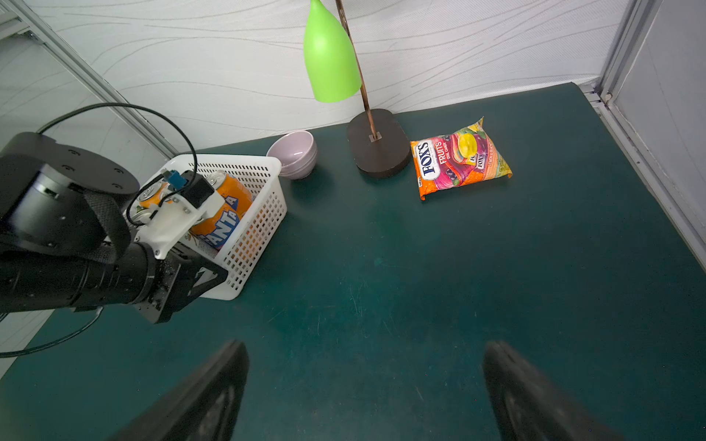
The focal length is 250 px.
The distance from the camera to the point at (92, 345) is 461 millimetres.
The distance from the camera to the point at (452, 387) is 284 millimetres.
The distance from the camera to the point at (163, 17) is 540 millimetres.
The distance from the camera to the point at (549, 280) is 320 millimetres.
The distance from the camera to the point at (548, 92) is 522 millimetres.
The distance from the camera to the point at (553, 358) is 274 millimetres.
